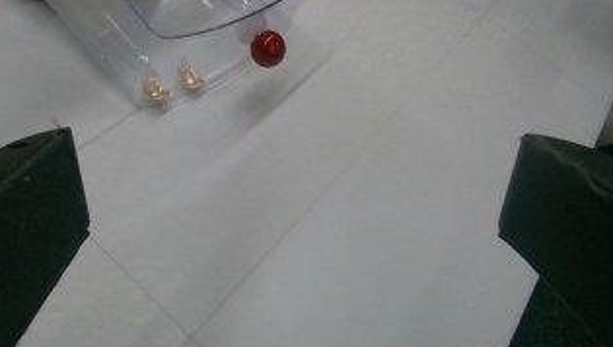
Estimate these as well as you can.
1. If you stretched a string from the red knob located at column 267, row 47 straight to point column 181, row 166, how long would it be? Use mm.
68
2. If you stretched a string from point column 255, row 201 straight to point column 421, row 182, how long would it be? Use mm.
91
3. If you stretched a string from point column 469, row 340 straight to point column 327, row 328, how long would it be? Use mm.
67
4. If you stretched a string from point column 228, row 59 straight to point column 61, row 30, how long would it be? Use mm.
87
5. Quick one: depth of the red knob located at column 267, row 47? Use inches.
7.8
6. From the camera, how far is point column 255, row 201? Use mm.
192
